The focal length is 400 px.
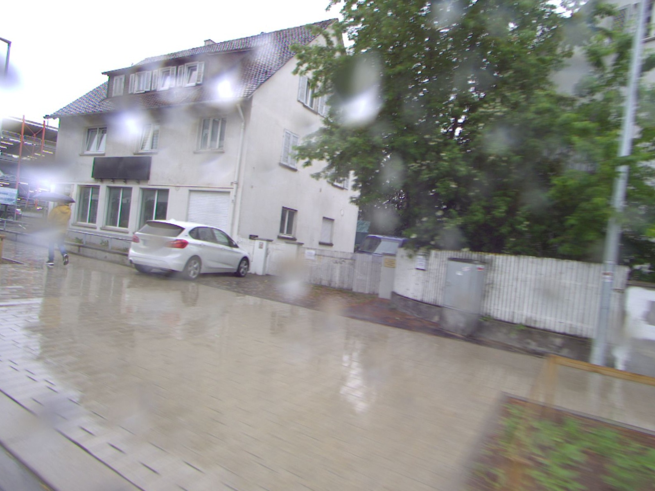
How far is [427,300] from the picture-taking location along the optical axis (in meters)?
9.07

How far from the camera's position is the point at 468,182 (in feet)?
29.0

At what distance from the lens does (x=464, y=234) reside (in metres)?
8.75

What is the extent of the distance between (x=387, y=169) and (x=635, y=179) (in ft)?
16.0

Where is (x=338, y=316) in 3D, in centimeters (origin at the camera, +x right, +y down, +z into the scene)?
(25, 145, 853)

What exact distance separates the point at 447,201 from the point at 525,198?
5.49 ft

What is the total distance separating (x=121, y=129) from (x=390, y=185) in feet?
53.9

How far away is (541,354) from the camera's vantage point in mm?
6696

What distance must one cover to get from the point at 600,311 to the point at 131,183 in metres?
19.5

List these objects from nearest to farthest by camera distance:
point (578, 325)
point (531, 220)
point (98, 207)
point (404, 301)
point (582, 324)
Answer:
point (578, 325) → point (582, 324) → point (531, 220) → point (404, 301) → point (98, 207)

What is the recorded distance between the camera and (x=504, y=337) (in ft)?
23.6

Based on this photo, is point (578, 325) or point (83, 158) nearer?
point (578, 325)

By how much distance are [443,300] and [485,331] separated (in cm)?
130

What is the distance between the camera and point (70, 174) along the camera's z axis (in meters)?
22.6

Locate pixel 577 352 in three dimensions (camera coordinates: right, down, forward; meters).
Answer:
(4.06, 1.67, 6.32)

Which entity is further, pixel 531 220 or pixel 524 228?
pixel 531 220

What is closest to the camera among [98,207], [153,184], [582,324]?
[582,324]

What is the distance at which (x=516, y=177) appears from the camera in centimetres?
784

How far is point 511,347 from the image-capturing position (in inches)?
278

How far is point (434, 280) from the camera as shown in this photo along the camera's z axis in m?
8.96

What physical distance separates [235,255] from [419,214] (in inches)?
254

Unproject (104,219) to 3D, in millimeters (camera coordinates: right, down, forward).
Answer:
(-11091, -1252, 20707)

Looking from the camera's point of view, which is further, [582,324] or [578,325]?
[582,324]
